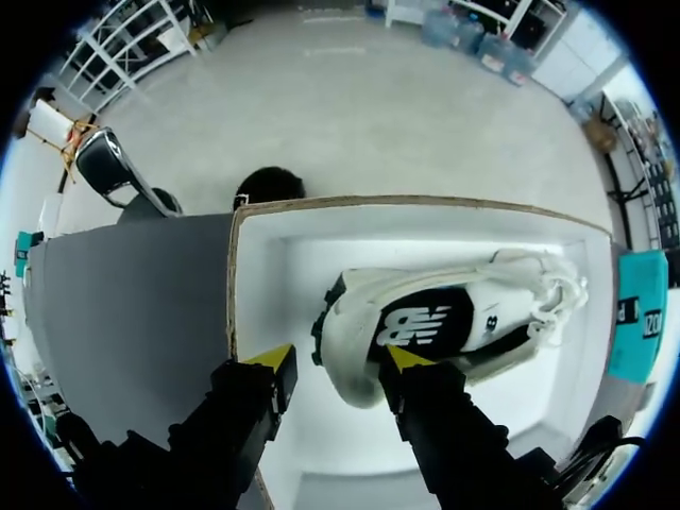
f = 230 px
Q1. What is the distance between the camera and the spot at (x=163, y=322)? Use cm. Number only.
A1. 20.1

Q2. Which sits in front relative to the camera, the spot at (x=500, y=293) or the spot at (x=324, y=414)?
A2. spot at (x=500, y=293)

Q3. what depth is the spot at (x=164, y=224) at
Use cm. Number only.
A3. 21.3

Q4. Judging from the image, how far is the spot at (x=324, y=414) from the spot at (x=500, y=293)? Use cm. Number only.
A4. 19.2

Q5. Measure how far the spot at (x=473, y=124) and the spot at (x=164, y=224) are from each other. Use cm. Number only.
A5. 156.7

